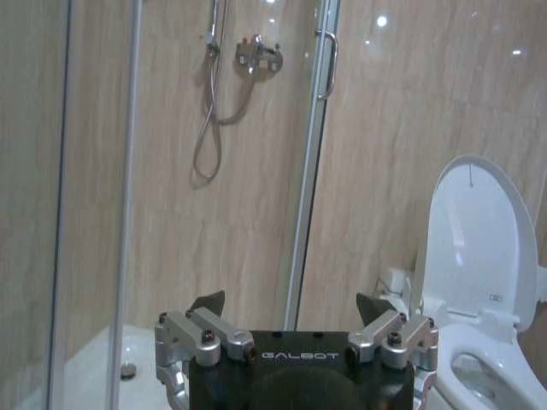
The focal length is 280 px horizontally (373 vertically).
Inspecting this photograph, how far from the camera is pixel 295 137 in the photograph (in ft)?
3.986

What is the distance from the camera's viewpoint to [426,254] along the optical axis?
3.132 feet

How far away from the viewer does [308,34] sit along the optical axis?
119.1cm

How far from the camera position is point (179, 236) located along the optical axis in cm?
124.1

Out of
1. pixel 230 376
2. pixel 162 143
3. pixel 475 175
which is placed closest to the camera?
pixel 230 376

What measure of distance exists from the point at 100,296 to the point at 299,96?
41.56 inches

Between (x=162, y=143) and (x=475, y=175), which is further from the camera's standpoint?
(x=162, y=143)

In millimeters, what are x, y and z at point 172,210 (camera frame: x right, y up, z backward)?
(-476, -15, -1233)

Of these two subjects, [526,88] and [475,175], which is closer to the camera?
[475,175]

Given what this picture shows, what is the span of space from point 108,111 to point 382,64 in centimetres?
114.3

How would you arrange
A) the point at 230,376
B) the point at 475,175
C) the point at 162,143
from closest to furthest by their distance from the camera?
the point at 230,376 < the point at 475,175 < the point at 162,143

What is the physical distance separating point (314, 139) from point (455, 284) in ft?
2.140

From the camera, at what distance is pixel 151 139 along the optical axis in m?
1.210

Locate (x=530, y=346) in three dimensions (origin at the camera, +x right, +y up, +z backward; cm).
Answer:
(109.1, -46.1, -122.3)

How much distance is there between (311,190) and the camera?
0.874 meters

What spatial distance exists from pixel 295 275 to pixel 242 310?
48.8 centimetres

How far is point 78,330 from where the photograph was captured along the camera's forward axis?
1.050 m

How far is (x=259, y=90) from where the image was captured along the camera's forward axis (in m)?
1.215

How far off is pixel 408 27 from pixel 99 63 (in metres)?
1.246

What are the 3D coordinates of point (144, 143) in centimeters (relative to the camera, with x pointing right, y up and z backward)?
(-58.6, 20.6, -120.9)

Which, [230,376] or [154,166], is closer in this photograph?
[230,376]

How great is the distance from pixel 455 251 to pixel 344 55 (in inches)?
28.92
